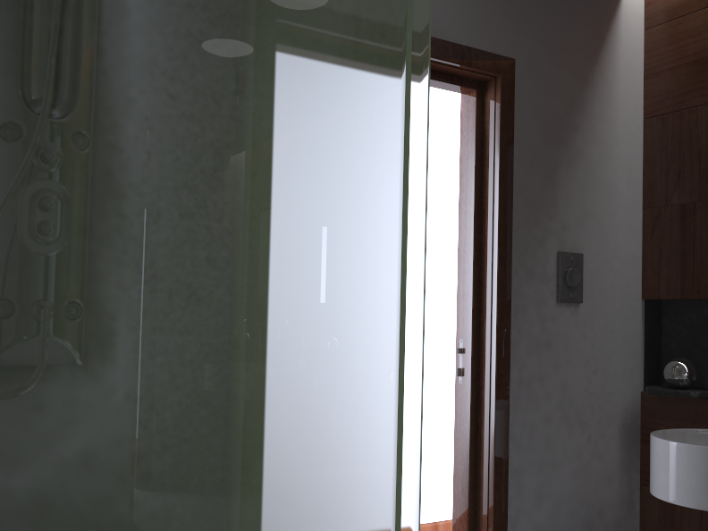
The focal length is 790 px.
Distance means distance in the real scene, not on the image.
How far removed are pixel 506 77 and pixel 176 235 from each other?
5.27ft

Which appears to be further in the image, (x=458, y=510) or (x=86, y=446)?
(x=458, y=510)

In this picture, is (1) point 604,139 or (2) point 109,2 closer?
(2) point 109,2

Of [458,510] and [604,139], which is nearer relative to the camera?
[458,510]

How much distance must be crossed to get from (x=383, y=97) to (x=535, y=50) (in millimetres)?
1384

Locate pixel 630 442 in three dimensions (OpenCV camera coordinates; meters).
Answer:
(0.95, 0.60, 2.67)

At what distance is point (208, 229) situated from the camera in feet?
3.73

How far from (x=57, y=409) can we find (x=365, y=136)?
0.62 meters

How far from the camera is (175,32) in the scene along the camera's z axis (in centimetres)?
112

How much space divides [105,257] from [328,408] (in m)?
0.40

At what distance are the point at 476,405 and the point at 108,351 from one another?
157 centimetres

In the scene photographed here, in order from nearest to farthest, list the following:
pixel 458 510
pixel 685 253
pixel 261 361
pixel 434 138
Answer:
pixel 261 361
pixel 458 510
pixel 685 253
pixel 434 138

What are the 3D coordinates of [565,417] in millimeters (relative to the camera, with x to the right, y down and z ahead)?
(679, 490, 2516)

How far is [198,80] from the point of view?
1.14 meters

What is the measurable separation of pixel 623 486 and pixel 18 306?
87.7 inches

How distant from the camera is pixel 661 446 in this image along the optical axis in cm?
216

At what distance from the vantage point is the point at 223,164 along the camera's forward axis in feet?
3.78

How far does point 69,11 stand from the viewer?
105 cm

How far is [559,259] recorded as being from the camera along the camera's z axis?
252cm

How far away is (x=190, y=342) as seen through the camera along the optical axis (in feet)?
3.66

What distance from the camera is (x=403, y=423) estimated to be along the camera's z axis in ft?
4.24

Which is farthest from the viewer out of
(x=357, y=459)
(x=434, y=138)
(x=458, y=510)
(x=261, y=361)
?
(x=434, y=138)

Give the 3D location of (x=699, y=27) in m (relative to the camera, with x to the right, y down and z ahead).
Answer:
(1.14, -0.79, 2.60)
